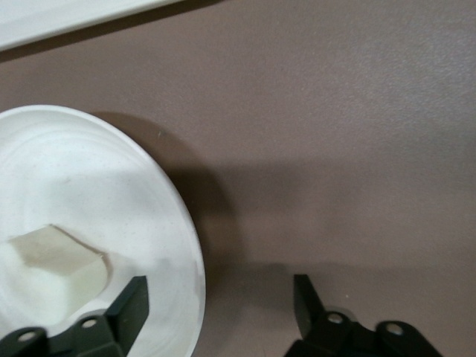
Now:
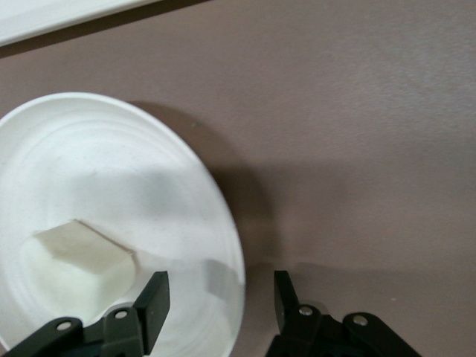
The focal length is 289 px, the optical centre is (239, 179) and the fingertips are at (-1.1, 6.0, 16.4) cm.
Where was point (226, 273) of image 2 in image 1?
[191, 273]
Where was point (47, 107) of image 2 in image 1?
[19, 118]
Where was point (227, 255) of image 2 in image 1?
[192, 255]
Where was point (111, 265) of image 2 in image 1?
[83, 268]
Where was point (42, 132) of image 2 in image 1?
[16, 142]
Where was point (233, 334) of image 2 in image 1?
[197, 331]
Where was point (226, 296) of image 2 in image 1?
[191, 295]
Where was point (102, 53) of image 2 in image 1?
[73, 65]
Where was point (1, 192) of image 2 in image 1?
out of view
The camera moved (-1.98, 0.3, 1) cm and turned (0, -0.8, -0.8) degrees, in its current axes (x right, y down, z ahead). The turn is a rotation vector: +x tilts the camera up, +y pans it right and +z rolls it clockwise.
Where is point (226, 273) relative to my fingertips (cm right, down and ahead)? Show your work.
Match in image 1: (191, 273)
Lens distortion: small
Without the rotation = (191, 273) rotated by (0, 0.8, 0.8) degrees = (194, 272)
Disparity in x = 194 - 226 = -32 px
Pixels from centre = 194 - 239 = -45 px
Depth = (focal length × move right - pixels from centre × move ahead) / disparity = (289 × (-1.98) - (-45) × 1) / (-32) = (-572.22 - (-45)) / (-32) = -527.22 / (-32) = 16.5 cm
Right of the camera = (x - centre x) × depth / focal length = (226 - 239) × 16.5 / 289 = -0.7 cm
Down from the camera = (y - centre y) × depth / focal length = (273 - 179) × 16.5 / 289 = 5.4 cm
Offset = (right, down, depth) - fingertips = (-0.7, 5.4, 16.5) - (-1.1, 6.0, 16.4) = (0.4, -0.6, 0.1) cm
Is that point where the fingertips would close? yes
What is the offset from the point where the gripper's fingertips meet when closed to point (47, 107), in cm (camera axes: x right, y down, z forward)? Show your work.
Match in image 1: (19, 118)
Lens distortion: small
Without the rotation = (19, 118) rotated by (0, 0.8, 0.8) degrees = (26, 116)
Disparity in x = 26 - 47 = -21 px
Pixels from centre = 26 - 239 = -213 px
Depth = (focal length × move right - pixels from centre × move ahead) / disparity = (289 × (-1.98) - (-213) × 1) / (-21) = (-572.22 - (-213)) / (-21) = -359.22 / (-21) = 17.1 cm
Right of the camera = (x - centre x) × depth / focal length = (47 - 239) × 17.1 / 289 = -11.4 cm
Down from the camera = (y - centre y) × depth / focal length = (107 - 179) × 17.1 / 289 = -4.3 cm
Offset = (right, down, depth) - fingertips = (-11.4, -4.3, 17.1) - (-1.1, 6.0, 16.4) = (-10.3, -10.3, 0.7) cm
Is that point where the fingertips would close? no
